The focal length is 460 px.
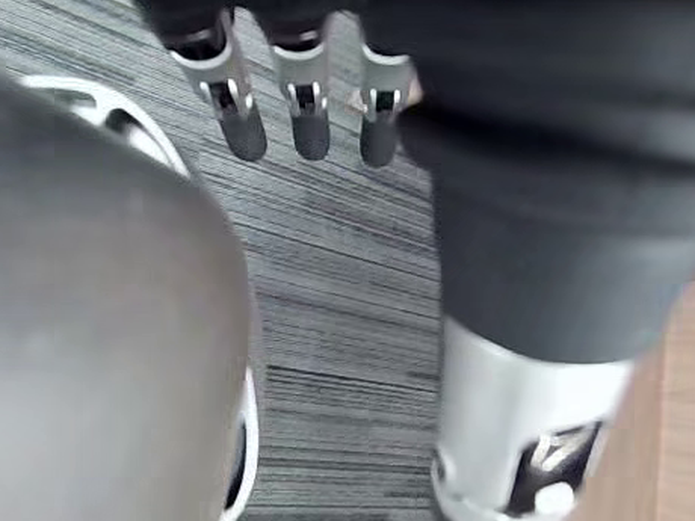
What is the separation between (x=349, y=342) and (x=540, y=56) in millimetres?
634

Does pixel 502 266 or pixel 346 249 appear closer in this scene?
pixel 502 266

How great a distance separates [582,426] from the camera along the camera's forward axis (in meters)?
0.064

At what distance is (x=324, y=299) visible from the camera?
2.132 feet

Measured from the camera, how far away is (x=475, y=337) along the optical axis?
0.064 metres

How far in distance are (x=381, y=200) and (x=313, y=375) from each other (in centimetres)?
28.8

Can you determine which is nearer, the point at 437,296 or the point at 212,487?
the point at 212,487

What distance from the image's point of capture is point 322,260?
2.158ft

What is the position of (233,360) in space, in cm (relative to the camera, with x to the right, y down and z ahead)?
(-1.9, 1.7, 7.7)

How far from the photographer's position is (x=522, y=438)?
68 mm

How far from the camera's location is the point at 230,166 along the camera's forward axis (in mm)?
615

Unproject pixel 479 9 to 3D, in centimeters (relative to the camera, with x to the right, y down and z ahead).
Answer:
(1.1, -2.2, 4.0)

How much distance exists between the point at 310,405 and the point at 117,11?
0.558 meters

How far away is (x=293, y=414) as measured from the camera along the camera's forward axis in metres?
0.606

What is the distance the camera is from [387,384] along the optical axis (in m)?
0.678

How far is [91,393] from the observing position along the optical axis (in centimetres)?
5.3

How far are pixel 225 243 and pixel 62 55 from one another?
1.951 ft

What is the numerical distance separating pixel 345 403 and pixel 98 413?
2.032 ft

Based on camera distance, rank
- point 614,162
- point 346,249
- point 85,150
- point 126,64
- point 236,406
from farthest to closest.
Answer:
point 346,249
point 126,64
point 236,406
point 85,150
point 614,162

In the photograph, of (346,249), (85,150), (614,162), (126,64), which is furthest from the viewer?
(346,249)

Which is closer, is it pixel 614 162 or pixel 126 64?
pixel 614 162

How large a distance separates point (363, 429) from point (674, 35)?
0.669 m

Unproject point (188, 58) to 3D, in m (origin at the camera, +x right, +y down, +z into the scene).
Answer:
(-0.045, -0.057, 0.131)
